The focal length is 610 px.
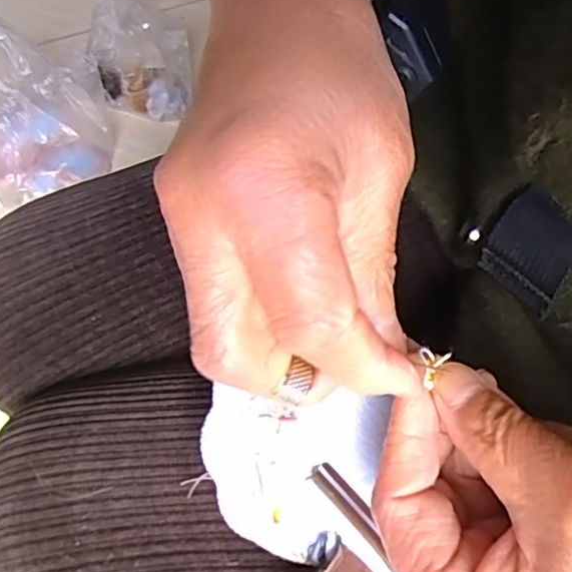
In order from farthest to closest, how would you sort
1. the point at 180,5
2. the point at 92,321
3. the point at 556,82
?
the point at 180,5, the point at 92,321, the point at 556,82

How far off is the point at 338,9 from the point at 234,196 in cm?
6.0

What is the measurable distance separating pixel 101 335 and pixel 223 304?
12.8cm

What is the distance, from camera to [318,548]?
0.196m

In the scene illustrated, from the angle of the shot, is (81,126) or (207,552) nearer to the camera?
(207,552)

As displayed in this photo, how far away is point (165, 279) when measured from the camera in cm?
26.1

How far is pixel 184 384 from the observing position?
24.5 centimetres

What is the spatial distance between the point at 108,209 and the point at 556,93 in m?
0.184

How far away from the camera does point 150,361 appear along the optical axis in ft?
0.885

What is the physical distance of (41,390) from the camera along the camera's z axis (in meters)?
0.264

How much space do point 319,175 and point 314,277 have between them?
0.023 metres

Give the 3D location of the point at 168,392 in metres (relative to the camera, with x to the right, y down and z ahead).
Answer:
(-0.046, 0.042, 0.240)

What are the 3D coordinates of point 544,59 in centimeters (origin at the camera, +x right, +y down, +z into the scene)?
(7.3, -6.4, 17.0)

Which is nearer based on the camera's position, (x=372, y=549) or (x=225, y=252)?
(x=225, y=252)

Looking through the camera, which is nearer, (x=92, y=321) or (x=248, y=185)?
(x=248, y=185)

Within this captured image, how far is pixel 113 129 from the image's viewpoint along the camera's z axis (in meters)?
0.774

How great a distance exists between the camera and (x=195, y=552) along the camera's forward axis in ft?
0.686

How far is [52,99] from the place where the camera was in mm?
702

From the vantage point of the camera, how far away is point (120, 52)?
0.782 metres

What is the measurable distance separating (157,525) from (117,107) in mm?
691

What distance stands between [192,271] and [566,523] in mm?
103

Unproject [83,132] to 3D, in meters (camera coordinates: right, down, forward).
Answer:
(-0.252, -0.191, 0.739)

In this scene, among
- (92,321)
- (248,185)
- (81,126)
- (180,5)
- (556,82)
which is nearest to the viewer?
(248,185)
